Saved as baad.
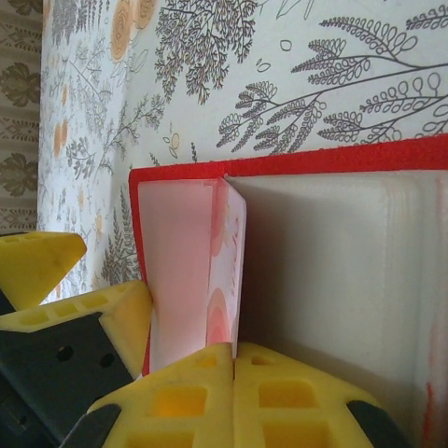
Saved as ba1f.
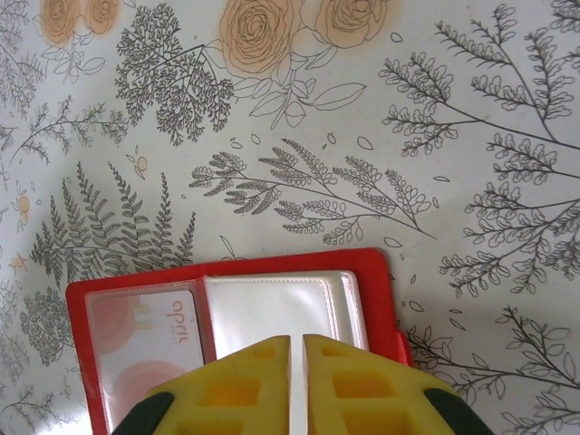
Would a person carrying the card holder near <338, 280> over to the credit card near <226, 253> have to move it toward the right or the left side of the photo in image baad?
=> left
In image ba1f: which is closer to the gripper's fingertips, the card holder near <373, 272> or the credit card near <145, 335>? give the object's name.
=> the card holder
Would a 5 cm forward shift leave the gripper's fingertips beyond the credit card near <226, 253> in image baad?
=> yes
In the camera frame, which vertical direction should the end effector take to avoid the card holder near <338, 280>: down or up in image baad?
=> down
